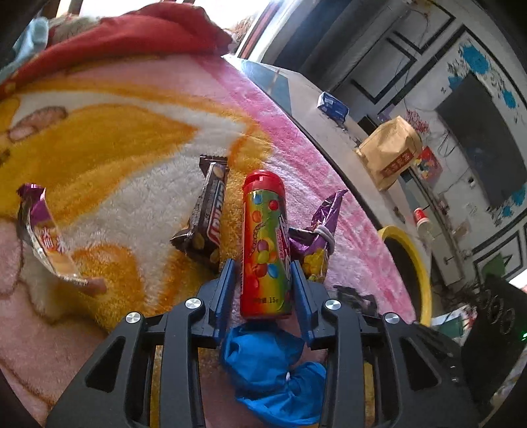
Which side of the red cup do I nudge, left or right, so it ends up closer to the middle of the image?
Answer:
right
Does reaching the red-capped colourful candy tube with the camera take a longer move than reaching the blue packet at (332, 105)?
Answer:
no
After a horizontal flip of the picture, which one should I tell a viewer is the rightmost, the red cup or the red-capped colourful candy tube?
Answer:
the red-capped colourful candy tube
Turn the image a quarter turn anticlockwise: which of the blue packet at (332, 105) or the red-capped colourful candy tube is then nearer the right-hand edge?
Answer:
the red-capped colourful candy tube
